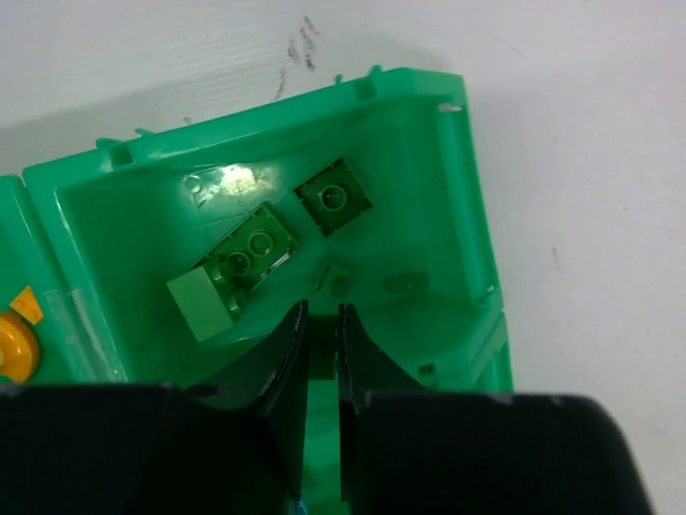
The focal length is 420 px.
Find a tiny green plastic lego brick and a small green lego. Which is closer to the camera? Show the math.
Tiny green plastic lego brick: at (334, 199), depth ≈ 21.3 cm
Small green lego: at (334, 278), depth ≈ 23.9 cm
Comparison: 21.3 < 23.9
Closer to the camera: tiny green plastic lego brick
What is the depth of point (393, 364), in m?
0.09
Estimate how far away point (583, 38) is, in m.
0.23
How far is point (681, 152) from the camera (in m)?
0.25
